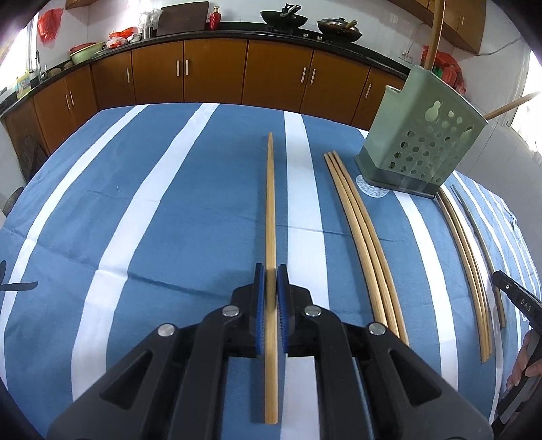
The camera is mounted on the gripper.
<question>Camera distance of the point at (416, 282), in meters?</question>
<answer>0.139 m.</answer>
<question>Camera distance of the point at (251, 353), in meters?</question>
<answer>0.063 m.</answer>
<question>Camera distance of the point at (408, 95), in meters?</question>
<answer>0.130 m.</answer>
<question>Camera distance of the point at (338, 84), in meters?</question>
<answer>1.031 m.</answer>
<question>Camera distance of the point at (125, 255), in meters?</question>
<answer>0.117 m.</answer>
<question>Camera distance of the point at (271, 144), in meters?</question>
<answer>0.223 m.</answer>
